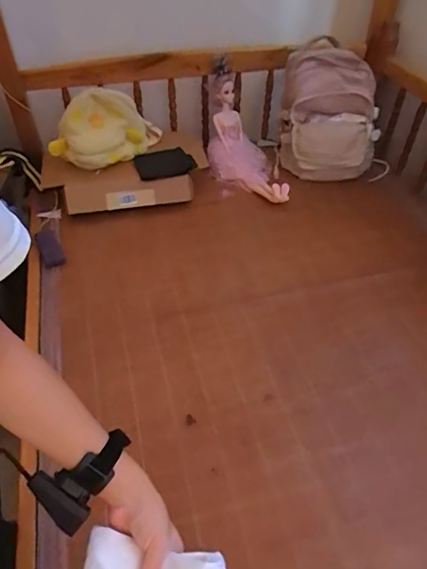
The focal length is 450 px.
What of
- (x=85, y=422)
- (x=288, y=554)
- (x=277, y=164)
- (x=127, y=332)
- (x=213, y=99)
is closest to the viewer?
(x=85, y=422)

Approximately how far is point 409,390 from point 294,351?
253 mm

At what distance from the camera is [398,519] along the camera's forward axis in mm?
763

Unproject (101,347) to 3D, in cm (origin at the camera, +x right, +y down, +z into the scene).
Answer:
(-25.2, 14.2, 101.1)

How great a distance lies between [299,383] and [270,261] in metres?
0.36

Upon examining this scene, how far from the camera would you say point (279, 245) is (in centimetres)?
128.1

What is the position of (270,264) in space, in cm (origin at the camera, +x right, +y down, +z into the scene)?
(15.4, -5.5, 121.4)

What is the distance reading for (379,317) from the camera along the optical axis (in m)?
1.07

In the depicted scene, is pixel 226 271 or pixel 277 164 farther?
pixel 277 164

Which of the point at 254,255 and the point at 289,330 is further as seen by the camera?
the point at 254,255

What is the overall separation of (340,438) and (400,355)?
0.27 metres

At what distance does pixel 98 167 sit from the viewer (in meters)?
1.30

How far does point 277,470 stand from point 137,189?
86.5 centimetres

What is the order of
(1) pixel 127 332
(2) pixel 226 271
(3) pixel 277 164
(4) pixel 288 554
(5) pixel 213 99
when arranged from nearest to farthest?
(4) pixel 288 554, (1) pixel 127 332, (2) pixel 226 271, (5) pixel 213 99, (3) pixel 277 164

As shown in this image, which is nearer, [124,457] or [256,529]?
[124,457]

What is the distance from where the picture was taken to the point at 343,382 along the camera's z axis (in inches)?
38.36

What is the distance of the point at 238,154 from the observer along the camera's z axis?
143.3cm

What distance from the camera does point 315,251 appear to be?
122.7 centimetres

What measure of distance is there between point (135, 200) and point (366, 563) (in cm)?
101.8

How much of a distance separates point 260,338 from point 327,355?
15.8cm

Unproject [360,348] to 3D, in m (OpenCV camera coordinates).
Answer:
(0.335, 0.147, 1.019)

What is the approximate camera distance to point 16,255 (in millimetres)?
305

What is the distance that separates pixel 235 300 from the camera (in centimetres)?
113.4
